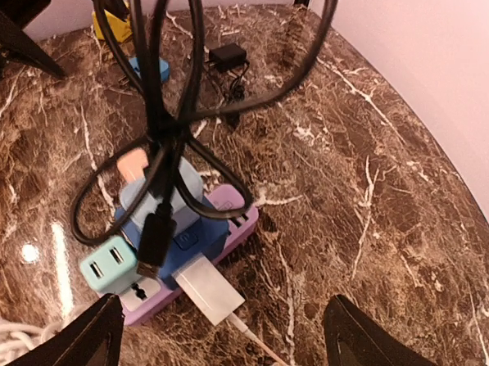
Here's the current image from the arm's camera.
Operator: The black adapter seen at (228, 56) is fixed in place. Closer to the camera or farther from it: which way does the teal socket block seen at (109, 269) have to go to reach it?
Robot: farther
Operator: which way vertically in the image should the gripper go to back away from the black adapter, down or up?
Robot: down
Operator: For a robot that picked up the teal socket block seen at (109, 269), which way would it carry it to reach the black adapter, left or right in the frame?
Robot: right
Operator: Assuming the teal socket block seen at (109, 269) stays put, should the black adapter be carried down or up in the picture to reach it?
Robot: down
